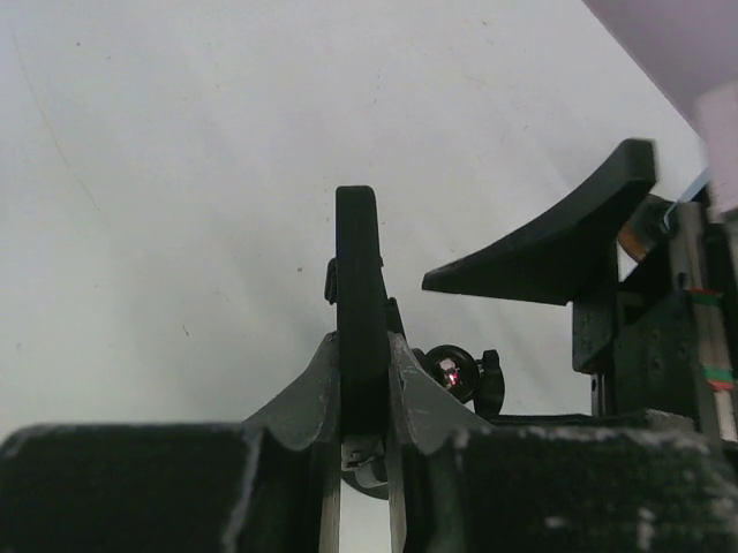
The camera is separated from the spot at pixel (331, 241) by 41.3 cm.
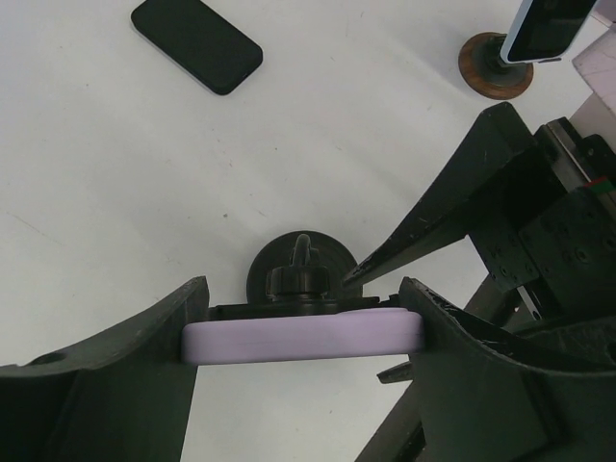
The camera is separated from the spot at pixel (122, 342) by 8.4 cm.
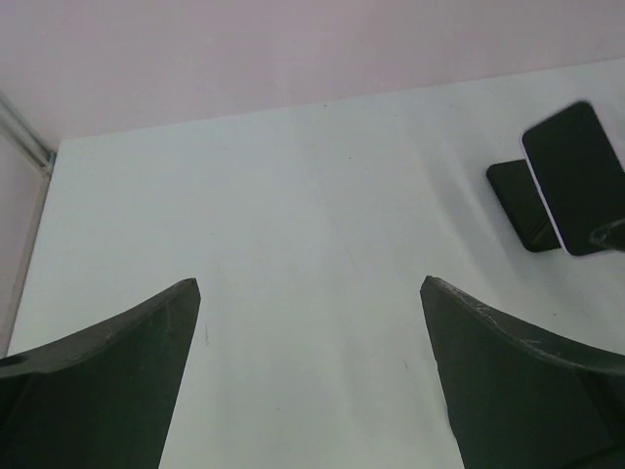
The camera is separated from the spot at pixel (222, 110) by 66.1 cm.
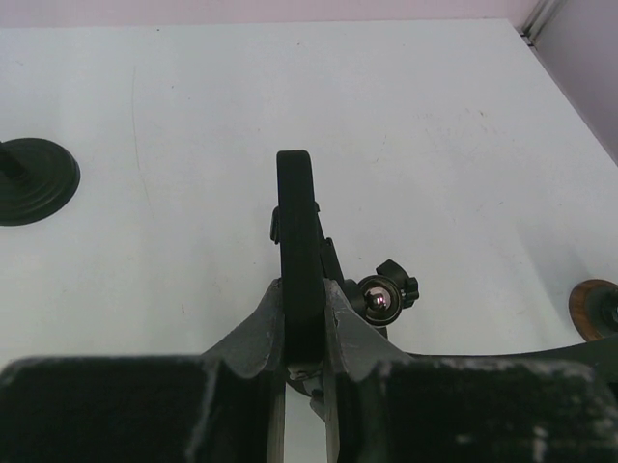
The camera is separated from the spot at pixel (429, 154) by 52.2 cm.
